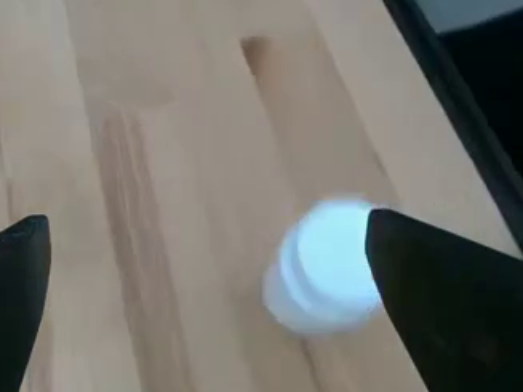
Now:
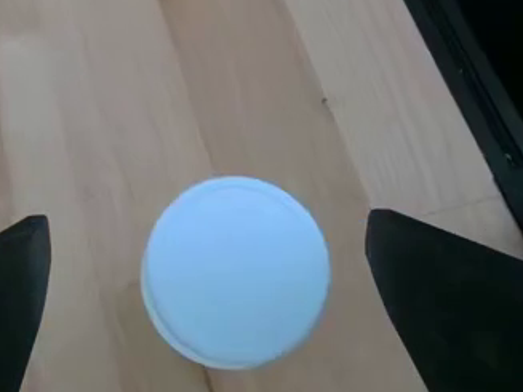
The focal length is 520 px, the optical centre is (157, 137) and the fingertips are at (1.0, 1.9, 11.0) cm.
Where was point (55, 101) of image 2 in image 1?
[185, 155]
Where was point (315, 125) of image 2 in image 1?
[370, 174]
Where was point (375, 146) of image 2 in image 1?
[415, 190]
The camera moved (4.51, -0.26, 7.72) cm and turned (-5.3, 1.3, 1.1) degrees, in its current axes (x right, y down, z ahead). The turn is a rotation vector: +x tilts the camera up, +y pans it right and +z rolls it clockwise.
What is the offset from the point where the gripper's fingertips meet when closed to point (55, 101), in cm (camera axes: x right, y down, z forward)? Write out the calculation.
Match in image 1: (185, 155)
Lens distortion: small
Without the rotation = (185, 155) rotated by (5.3, -1.3, -1.1) degrees = (173, 106)
Disparity in x = 173 - 55 = 118 px
Pixels from centre = 173 - 157 = 16 px
Depth = (focal length × move right - pixels from centre × move ahead) / disparity = (520 × 4.51 - 16 × 7.72) / 118 = (2345.2 - 123.52) / 118 = 2221.68 / 118 = 18.8 cm
Right of the camera = (x - centre x) × depth / focal length = (55 - 157) × 18.8 / 520 = -3.7 cm
Down from the camera = (y - centre y) × depth / focal length = (101 - 137) × 18.8 / 520 = -1.3 cm
From the fingertips = (right, down, depth) - fingertips = (-3.7, -1.3, 18.8) - (1.0, 1.9, 11.0) = (-4.7, -3.2, 7.8) cm
Between the fingers? no
